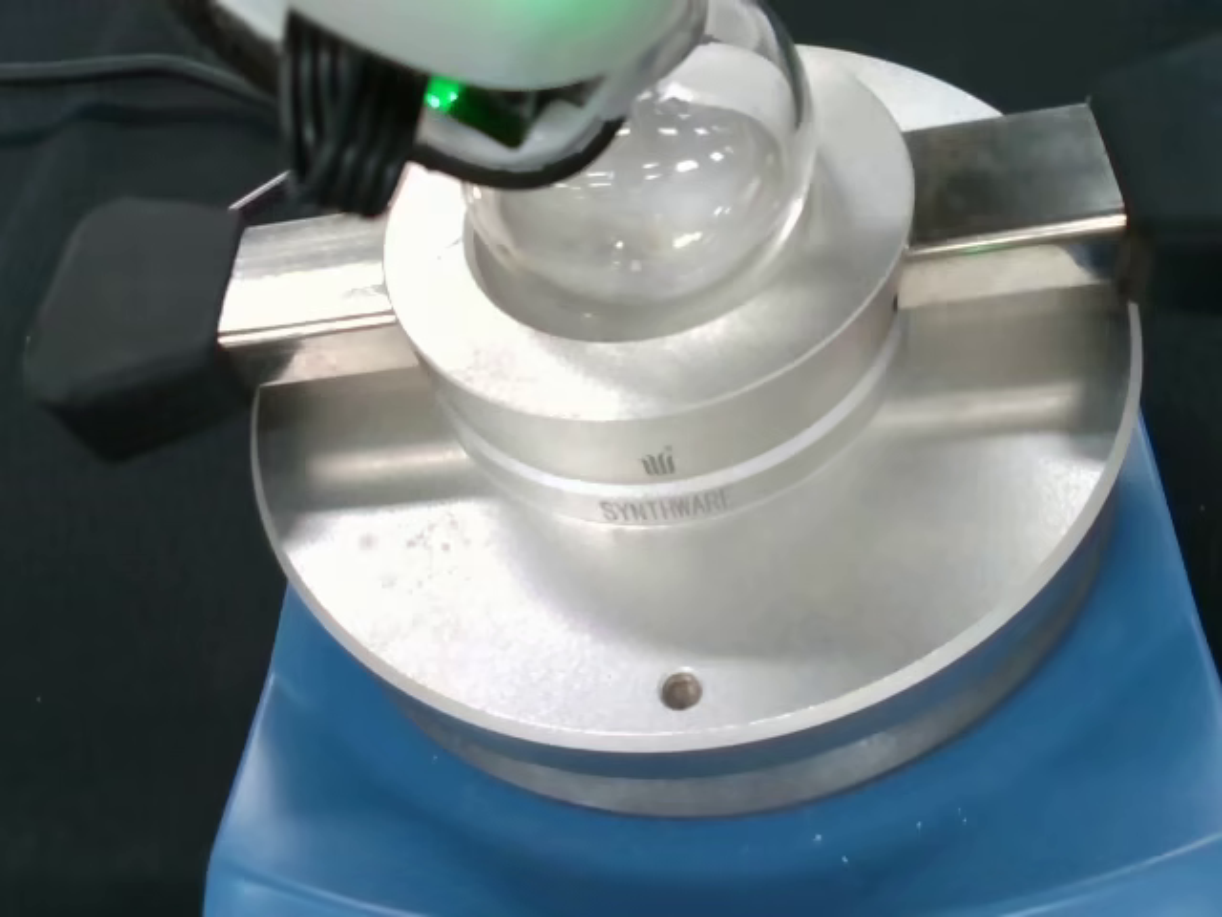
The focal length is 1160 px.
Determine the physical width of the black handle at [125, 362]. Answer in mm.
roughly 28 mm
The black handle at [125, 362] — how long is it, in mm?
roughly 42 mm
I'd like the distance from the camera to the black handle at [125, 362]. Answer in mm.
roughly 175 mm
